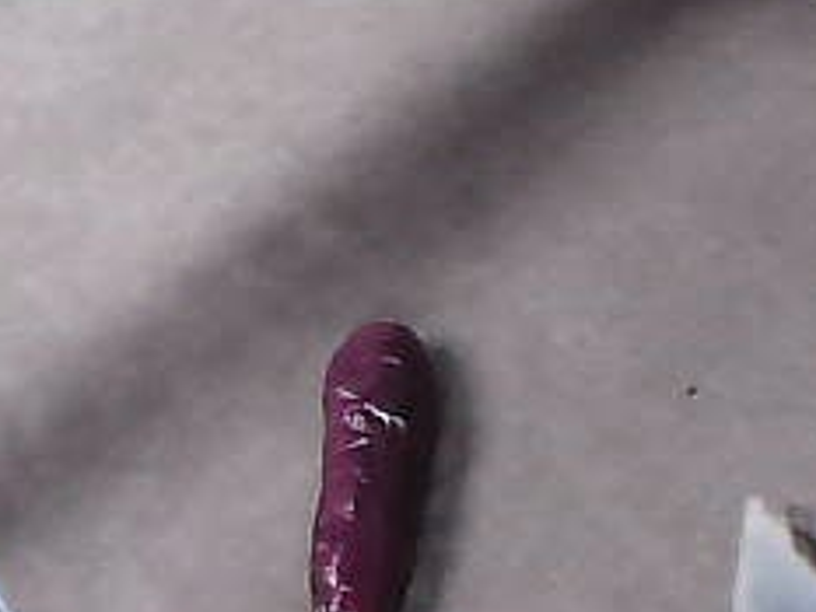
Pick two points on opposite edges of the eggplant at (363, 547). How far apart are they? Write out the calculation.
Physical span ≈ 3.8 cm
Opposite edges: (311, 544), (416, 551)
Span in the image = √((416 - 311)² + (551 - 544)²) = 105 px
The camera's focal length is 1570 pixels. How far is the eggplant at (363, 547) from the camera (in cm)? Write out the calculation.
Depth = focal length × physical span / span in the image = 1570 × 3.8 / 105 = 56.8 cm
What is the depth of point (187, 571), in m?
0.608
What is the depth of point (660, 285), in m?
0.608
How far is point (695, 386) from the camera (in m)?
0.576
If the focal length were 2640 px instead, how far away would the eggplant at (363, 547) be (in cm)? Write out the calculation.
Depth = focal length × physical span / span in the image = 2640 × 3.8 / 105 = 95.5 cm
